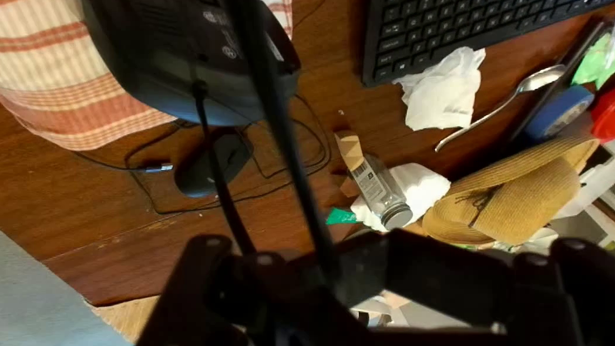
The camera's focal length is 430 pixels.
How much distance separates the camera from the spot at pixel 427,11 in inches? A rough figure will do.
17 in
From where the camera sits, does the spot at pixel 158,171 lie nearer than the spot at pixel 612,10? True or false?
true
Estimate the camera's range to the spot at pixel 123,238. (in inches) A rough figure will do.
22 in
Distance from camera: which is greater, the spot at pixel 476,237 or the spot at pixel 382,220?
the spot at pixel 476,237
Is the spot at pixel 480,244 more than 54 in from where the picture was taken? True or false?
false
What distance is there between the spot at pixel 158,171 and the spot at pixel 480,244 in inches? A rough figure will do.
26 in
